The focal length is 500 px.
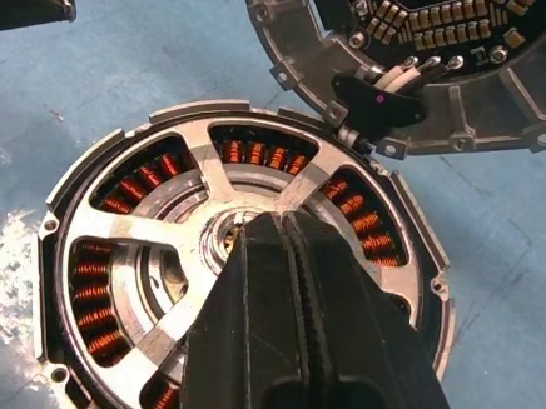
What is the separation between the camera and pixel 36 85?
0.571ft

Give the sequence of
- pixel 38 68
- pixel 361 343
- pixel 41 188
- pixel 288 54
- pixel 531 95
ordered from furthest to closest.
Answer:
pixel 38 68, pixel 41 188, pixel 288 54, pixel 531 95, pixel 361 343

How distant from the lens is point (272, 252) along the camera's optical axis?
8.2cm

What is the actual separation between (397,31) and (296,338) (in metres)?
0.084

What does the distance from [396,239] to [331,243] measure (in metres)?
0.041

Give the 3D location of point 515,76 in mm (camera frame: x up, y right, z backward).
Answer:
(28, 52, -109)

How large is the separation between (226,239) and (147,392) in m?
0.036

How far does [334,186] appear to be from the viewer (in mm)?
122

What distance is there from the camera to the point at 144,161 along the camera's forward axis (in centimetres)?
12.3

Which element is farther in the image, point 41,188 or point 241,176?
point 41,188

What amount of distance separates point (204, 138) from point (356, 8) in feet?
0.160

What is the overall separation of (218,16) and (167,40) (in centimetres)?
2.7

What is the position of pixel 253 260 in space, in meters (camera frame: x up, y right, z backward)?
(-0.009, -0.003, -0.079)

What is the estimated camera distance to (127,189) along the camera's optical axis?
0.120m

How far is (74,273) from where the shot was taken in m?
0.109

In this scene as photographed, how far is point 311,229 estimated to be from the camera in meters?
0.089

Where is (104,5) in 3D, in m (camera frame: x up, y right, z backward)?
(0.087, -0.074, -0.204)

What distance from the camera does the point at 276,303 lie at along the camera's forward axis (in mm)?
69

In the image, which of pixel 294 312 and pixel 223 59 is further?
pixel 223 59

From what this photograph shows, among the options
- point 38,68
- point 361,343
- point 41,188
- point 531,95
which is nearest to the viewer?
point 361,343

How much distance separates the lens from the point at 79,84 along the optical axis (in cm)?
17.8

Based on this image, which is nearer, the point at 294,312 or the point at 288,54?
the point at 294,312

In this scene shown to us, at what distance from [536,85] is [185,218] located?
8.3 cm
